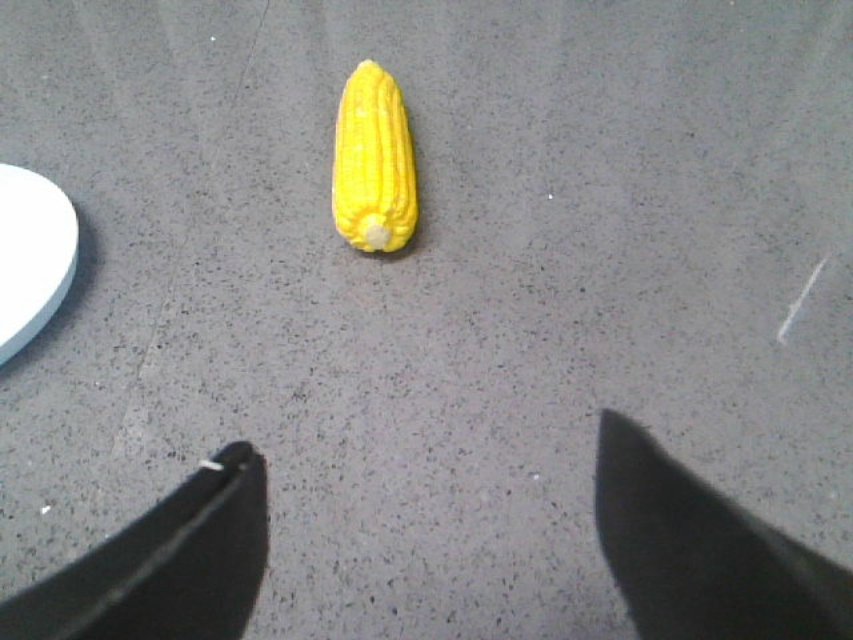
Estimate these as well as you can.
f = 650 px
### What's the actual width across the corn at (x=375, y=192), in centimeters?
That'd be about 4.6 centimeters.

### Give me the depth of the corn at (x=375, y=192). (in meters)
The depth is 0.365 meters.

